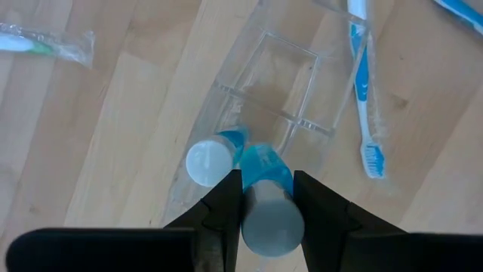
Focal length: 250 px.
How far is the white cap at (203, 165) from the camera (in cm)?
12.0
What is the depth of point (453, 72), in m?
0.198
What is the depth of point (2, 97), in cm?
20.5
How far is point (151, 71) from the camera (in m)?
0.201
